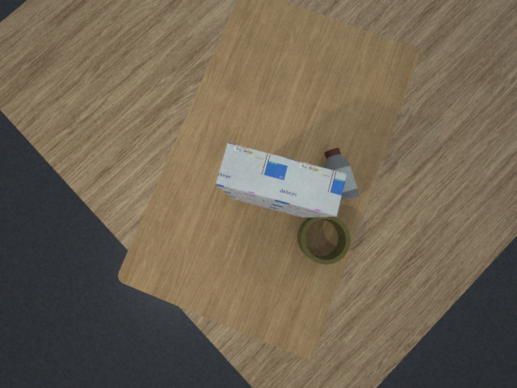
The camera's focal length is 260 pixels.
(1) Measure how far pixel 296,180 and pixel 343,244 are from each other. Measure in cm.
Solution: 24.9
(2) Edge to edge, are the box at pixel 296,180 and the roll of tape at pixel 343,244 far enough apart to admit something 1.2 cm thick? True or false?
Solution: False
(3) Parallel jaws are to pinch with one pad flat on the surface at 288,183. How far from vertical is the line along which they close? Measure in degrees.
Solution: 0
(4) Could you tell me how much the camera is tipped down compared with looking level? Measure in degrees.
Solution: 85
